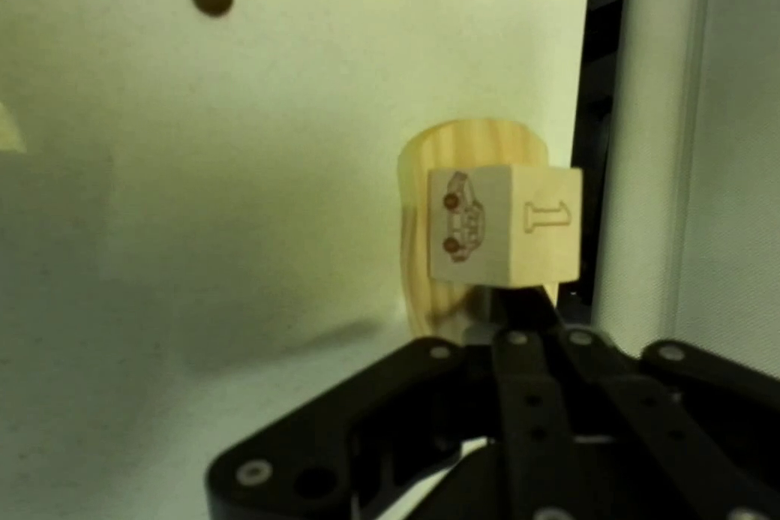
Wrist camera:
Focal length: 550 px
Is the pale cube more than 3 cm wide, edge to edge?
yes
How far back from the lens is the pale cube? I need it in centimetres. Roughly is fine. Just the number.
14
